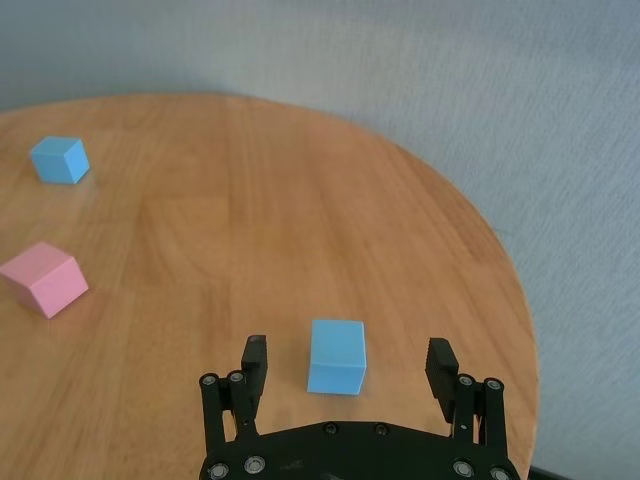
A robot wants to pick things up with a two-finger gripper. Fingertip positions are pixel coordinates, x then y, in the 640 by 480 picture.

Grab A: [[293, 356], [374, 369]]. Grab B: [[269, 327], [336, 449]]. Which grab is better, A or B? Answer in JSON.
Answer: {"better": "A", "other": "slips"}

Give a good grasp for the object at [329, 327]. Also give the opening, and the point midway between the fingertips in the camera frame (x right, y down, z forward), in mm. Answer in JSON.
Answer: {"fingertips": [[289, 361], [378, 367]], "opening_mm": 52, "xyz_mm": [8, 72, 231]}

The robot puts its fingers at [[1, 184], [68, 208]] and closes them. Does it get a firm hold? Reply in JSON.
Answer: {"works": false, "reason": "misses"}

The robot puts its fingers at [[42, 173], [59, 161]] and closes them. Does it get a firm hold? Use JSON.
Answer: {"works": false, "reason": "too_narrow"}

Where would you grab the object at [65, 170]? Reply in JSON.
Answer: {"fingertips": [[14, 171], [109, 170]]}

